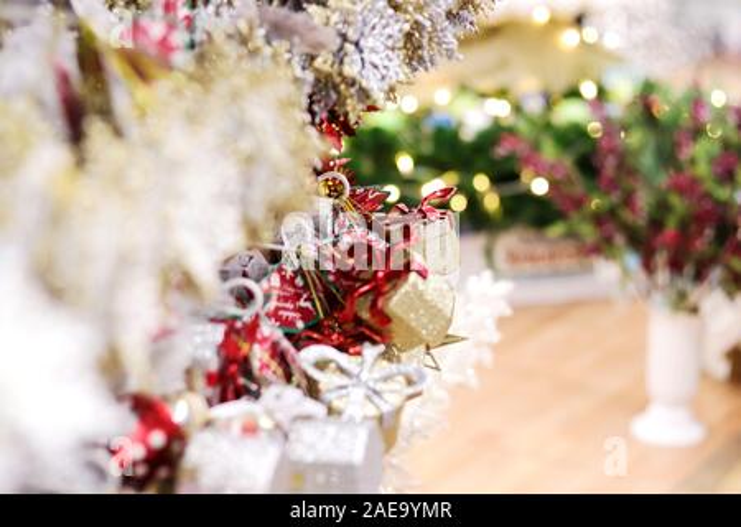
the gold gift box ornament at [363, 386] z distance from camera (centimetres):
103
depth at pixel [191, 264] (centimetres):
91
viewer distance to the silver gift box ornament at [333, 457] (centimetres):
95
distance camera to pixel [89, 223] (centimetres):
87
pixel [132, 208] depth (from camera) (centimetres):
88
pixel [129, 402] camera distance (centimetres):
91
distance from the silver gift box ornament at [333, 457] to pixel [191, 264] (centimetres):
16
